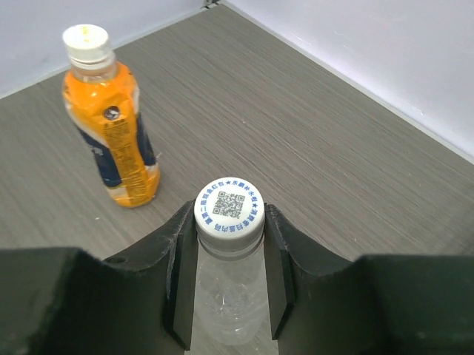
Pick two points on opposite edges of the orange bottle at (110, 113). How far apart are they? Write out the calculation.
True span: about 5.5 cm
Endpoints: (79, 129), (138, 100)
Span in the image = sqrt((138 - 79)^2 + (129 - 100)^2) = 66 px
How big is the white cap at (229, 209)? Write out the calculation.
True span: about 3.5 cm
Endpoints: (229, 177), (229, 259)
Span in the image = 259 - 177 = 82 px
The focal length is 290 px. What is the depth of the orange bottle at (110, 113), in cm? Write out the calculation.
Depth = focal length * true span / span in the image = 290 * 5.5 / 66 = 24.2 cm
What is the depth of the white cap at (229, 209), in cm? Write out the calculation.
Depth = focal length * true span / span in the image = 290 * 3.5 / 82 = 12.4 cm
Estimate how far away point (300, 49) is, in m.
0.60
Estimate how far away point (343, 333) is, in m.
0.05
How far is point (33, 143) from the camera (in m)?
0.41
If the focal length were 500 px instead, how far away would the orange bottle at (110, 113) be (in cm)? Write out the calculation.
Depth = focal length * true span / span in the image = 500 * 5.5 / 66 = 41.7 cm
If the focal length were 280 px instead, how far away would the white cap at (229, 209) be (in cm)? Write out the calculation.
Depth = focal length * true span / span in the image = 280 * 3.5 / 82 = 12.0 cm
